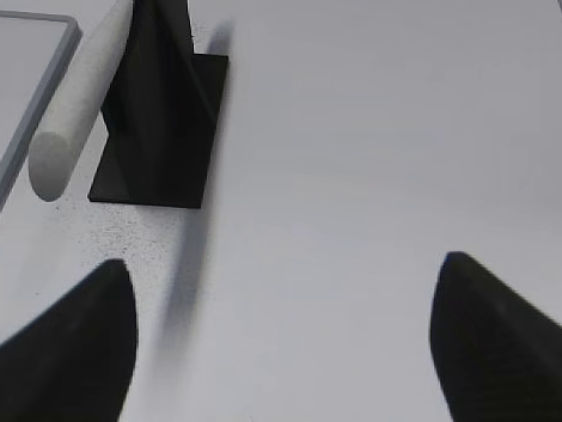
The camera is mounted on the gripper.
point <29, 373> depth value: 3.2 inches.
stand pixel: <166, 97>
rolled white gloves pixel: Not found.
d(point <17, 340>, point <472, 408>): 2.9 inches.
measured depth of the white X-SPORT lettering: White X-SPORT lettering not visible.
